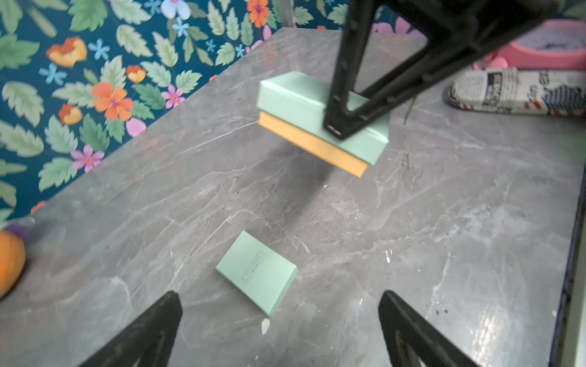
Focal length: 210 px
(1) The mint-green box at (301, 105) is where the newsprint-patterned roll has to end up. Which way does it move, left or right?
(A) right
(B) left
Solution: (B) left
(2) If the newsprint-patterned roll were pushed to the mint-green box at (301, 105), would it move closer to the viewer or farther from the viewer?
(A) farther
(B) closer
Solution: (B) closer
